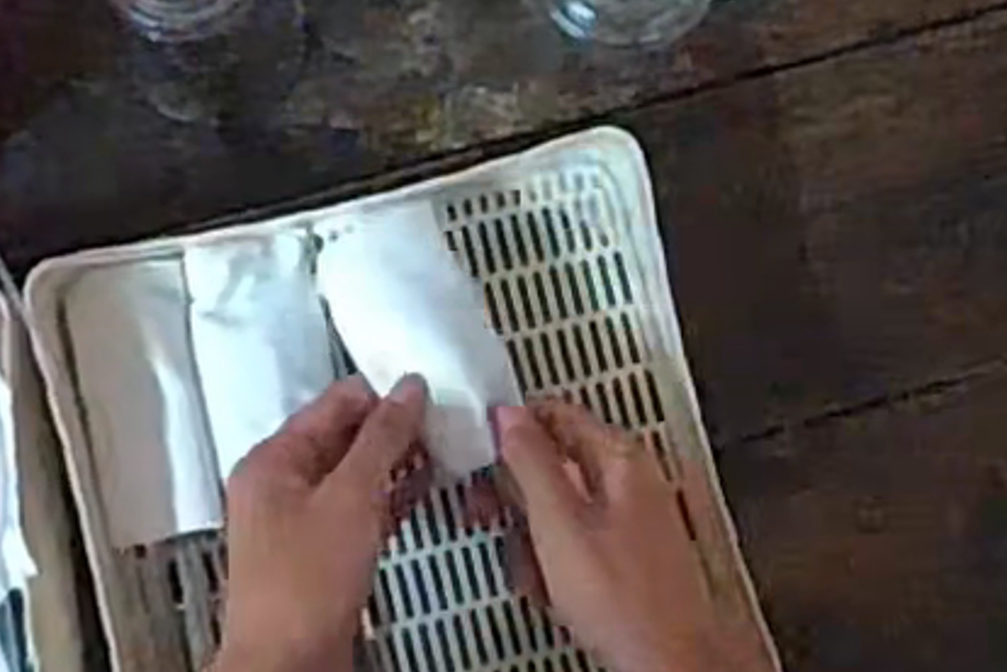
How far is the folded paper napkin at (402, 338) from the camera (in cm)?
52.7
